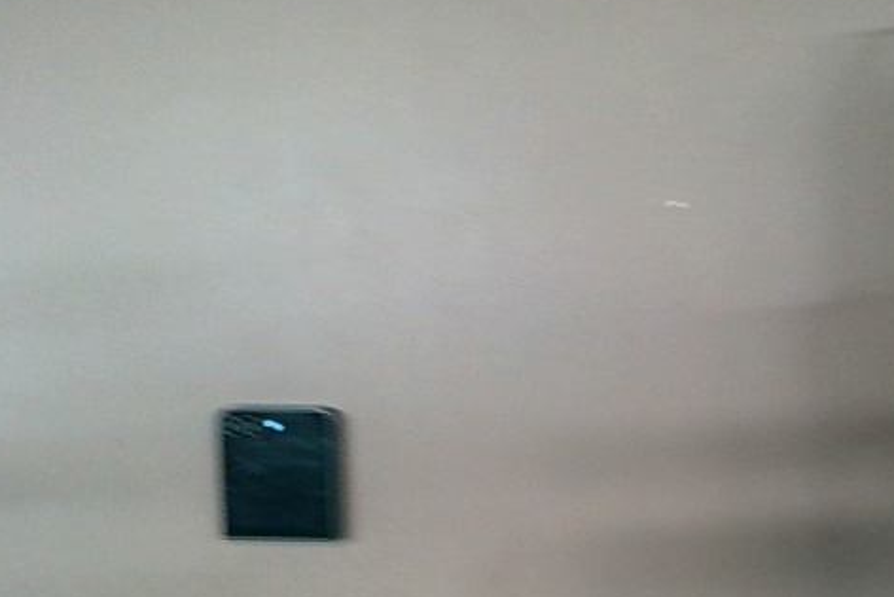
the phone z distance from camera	17.7 inches
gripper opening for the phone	3.0 inches
